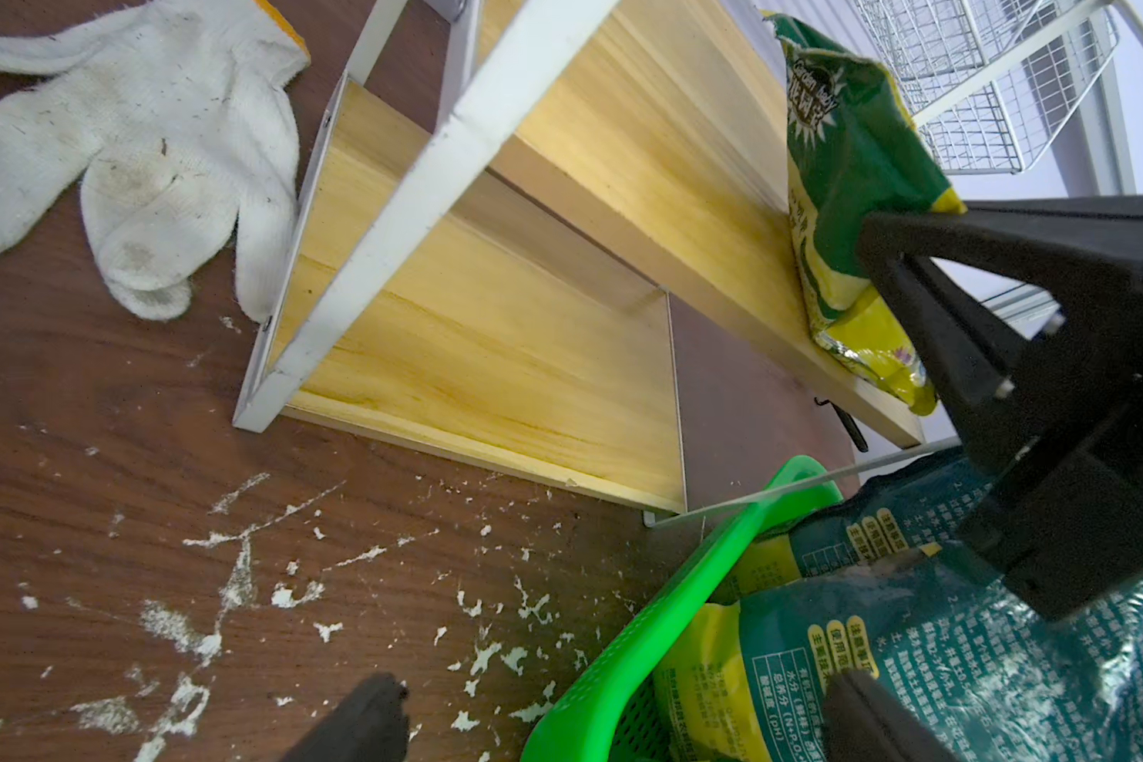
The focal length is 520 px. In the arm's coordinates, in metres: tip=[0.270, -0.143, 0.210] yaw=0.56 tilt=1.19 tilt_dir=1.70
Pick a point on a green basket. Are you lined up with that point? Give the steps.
Green basket: at (603, 716)
Going straight down, the gripper lands at: (266, 718)
Error right in the picture ≈ 0.098 m
Error up in the picture ≈ 0.001 m
Picture right, in the arm's axes = (cos(yaw), sin(yaw)) = (cos(0.56), sin(0.56)) = (0.847, 0.531)
Picture up, in the arm's axes = (-sin(yaw), cos(yaw)) = (-0.531, 0.847)
Move = error right × picture right + error up × picture up = 0.098 × (0.847, 0.531) + 0.001 × (-0.531, 0.847) = (0.082, 0.053) m
Goal = tip + move = (0.270, -0.143) + (0.082, 0.053) = (0.352, -0.090) m
Distance to move = √(0.082² + 0.053²) = 0.098 m
Lined up (within 0.02 m)? 0.098 ≥ 0.02, so no
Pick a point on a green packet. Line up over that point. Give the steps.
Green packet: at (860, 167)
Going straight down, the gripper lands at: (266, 718)
Error right in the picture ≈ 0.046 m
Error up in the picture ≈ 0.130 m
Picture right, in the arm's axes = (cos(yaw), sin(yaw)) = (cos(0.56), sin(0.56)) = (0.847, 0.531)
Picture up, in the arm's axes = (-sin(yaw), cos(yaw)) = (-0.531, 0.847)
Move = error right × picture right + error up × picture up = 0.046 × (0.847, 0.531) + 0.130 × (-0.531, 0.847) = (-0.030, 0.135) m
Goal = tip + move = (0.270, -0.143) + (-0.030, 0.135) = (0.240, -0.008) m
Distance to move = √((-0.030)² + 0.135²) = 0.138 m
Lined up to begin with (within 0.02 m)? 0.138 ≥ 0.02, so no
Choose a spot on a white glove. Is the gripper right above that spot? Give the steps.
White glove: at (166, 112)
Going straight down, the gripper lands at: (266, 718)
Error right in the picture ≈ -0.119 m
Error up in the picture ≈ 0.229 m
Picture right, in the arm's axes = (cos(yaw), sin(yaw)) = (cos(0.56), sin(0.56)) = (0.847, 0.531)
Picture up, in the arm's axes = (-sin(yaw), cos(yaw)) = (-0.531, 0.847)
Move = error right × picture right + error up × picture up = -0.119 × (0.847, 0.531) + 0.229 × (-0.531, 0.847) = (-0.222, 0.131) m
Goal = tip + move = (0.270, -0.143) + (-0.222, 0.131) = (0.048, -0.012) m
Distance to move = √((-0.222)² + 0.131²) = 0.258 m
Lined up (within 0.02 m)? 0.258 ≥ 0.02, so no
